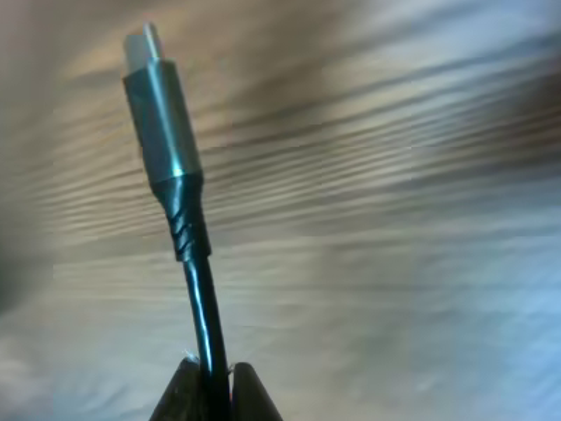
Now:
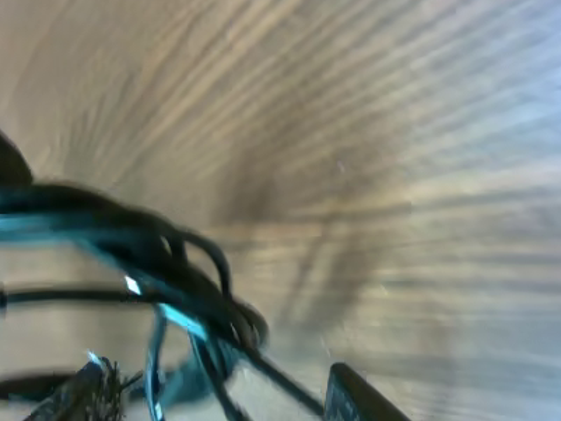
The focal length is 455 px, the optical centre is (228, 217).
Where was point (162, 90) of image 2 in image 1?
out of view
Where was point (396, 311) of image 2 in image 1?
[445, 79]
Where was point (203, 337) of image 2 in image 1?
moved
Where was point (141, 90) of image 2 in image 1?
out of view
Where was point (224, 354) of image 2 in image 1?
moved
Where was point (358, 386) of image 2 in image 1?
on the gripper
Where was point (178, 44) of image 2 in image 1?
out of view
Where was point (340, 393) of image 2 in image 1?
on the gripper
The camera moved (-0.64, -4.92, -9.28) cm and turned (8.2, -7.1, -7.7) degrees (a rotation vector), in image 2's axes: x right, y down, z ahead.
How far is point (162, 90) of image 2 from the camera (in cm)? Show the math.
In image 1: out of view, so can't triangulate
Depth by eye: about 29.1 cm
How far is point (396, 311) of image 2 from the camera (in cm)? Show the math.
In image 1: (445, 79)
Lens distortion: small
With the camera's turn undone = (445, 79) rotated by (-8.2, 7.1, 7.7) degrees = (525, 175)
Parallax in y = 175 - 311 = -136 px
Pixels from centre = 175 - 217 = -42 px
Depth = (focal length * move down - pixels from centre * move ahead) / parallax = (455 * (-4.92) - (-42) * (-9.28)) / (-136) = (-2238.6 - 389.76) / (-136) = -2628.36 / (-136) = 19.3 cm
